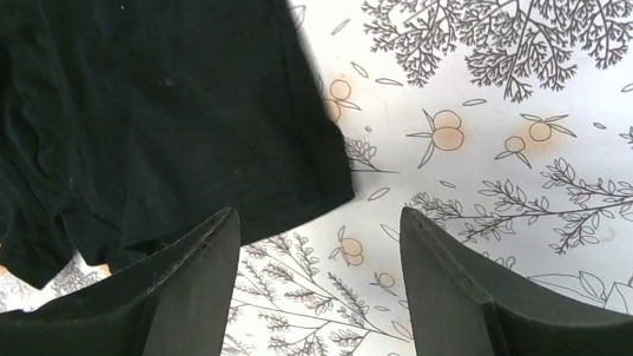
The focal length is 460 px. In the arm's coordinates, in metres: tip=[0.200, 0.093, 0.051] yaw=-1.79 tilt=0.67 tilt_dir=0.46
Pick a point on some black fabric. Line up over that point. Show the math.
Black fabric: at (132, 96)
Going straight down, the gripper lands at: (367, 173)
Gap right in the image ≈ -0.117 m
Gap up in the image ≈ 0.021 m
Image right, in the arm's axes = (cos(yaw), sin(yaw)) = (cos(-1.79), sin(-1.79)) = (-0.217, -0.976)
Image up, in the arm's axes = (-sin(yaw), cos(yaw)) = (0.976, -0.217)
Move = gap right * image right + gap up * image up = -0.117 * (-0.217, -0.976) + 0.021 * (0.976, -0.217) = (0.046, 0.110) m
New position = tip + move = (0.200, 0.093) + (0.046, 0.110) = (0.246, 0.203) m
Distance to move = sqrt(0.046^2 + 0.110^2) = 0.119 m
Lined up before the move (within 0.02 m)? 0.119 >= 0.02, so no
